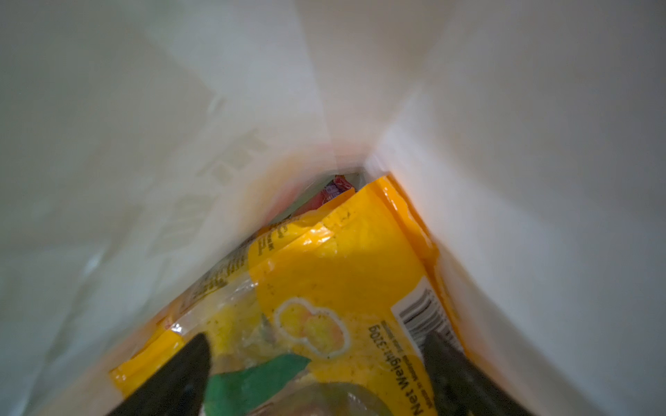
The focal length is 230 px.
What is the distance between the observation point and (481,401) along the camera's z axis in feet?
0.200

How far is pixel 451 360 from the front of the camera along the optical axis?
74 mm

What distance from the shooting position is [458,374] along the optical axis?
0.070 metres

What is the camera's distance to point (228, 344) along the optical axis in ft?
0.410

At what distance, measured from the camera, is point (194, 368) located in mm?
79

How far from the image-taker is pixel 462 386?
69 mm
